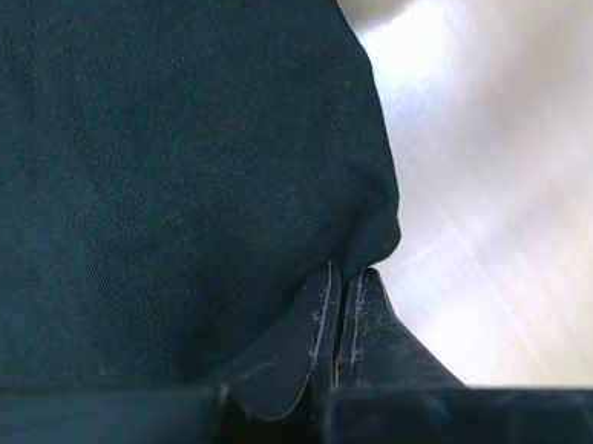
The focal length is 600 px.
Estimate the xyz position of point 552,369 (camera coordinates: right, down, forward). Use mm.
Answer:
(87, 50, 195)

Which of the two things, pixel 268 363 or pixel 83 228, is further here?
pixel 83 228

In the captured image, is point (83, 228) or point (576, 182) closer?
point (83, 228)

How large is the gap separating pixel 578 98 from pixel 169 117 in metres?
0.13

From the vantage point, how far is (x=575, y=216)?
193 mm

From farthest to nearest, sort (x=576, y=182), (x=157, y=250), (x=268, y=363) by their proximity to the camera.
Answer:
(x=576, y=182) → (x=157, y=250) → (x=268, y=363)

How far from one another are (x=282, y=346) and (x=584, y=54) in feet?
0.52

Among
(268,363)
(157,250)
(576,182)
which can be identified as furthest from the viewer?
(576,182)

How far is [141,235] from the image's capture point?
0.520 feet

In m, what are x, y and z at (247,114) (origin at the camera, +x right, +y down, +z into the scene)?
(-0.013, -0.029, 0.162)

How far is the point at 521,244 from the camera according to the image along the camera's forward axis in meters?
0.19

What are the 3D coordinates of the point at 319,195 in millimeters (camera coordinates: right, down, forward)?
(6, -7, 159)

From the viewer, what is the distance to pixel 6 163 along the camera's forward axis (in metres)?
0.16

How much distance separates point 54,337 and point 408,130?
0.12 metres

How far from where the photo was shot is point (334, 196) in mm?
159

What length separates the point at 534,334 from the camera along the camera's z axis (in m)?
0.20

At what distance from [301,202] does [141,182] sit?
0.04 metres

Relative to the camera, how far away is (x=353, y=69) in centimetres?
16.4

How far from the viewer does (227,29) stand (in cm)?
16.3

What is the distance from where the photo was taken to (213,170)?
0.525ft

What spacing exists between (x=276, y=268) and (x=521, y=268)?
0.286 feet

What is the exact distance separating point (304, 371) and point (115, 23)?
4.63 inches
